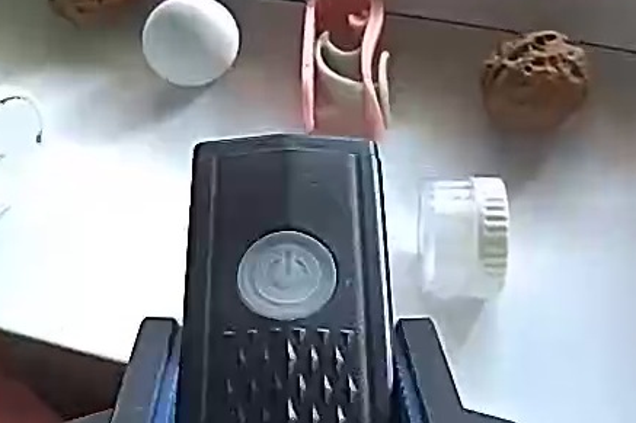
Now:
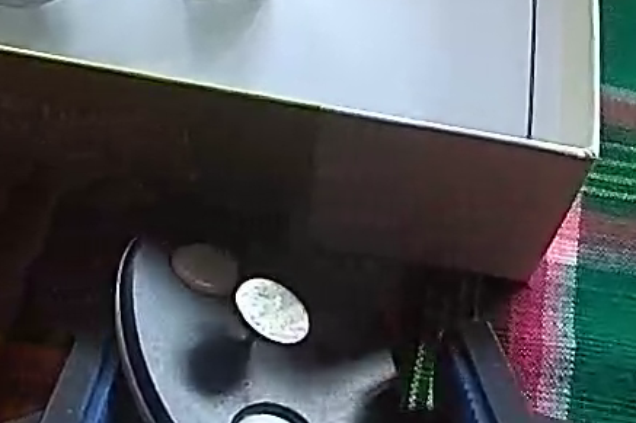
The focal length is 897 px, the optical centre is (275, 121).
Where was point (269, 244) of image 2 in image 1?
out of view
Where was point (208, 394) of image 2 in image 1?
out of view
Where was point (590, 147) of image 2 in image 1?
out of view
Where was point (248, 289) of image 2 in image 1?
out of view
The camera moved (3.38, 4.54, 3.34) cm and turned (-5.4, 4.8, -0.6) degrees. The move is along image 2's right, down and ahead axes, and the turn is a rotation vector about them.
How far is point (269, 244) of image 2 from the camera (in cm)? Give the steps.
Match in image 1: out of view, so can't triangulate
Depth ~ 13.0 cm
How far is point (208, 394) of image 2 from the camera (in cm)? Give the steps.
Match in image 1: out of view, so can't triangulate
Depth ~ 10.7 cm
